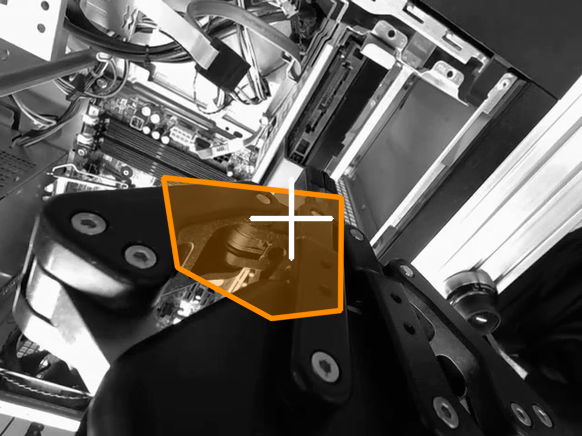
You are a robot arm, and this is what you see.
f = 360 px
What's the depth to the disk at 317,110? About 0.192 metres
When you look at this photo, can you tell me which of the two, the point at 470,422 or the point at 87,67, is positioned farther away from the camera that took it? The point at 87,67
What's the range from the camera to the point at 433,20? About 0.155 metres
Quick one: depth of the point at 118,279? About 0.066 metres
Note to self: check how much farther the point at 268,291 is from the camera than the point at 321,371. About 0.024 metres
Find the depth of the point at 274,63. About 0.315 metres
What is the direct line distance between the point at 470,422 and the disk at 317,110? About 0.159 metres
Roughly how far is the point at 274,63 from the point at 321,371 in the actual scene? About 0.299 metres
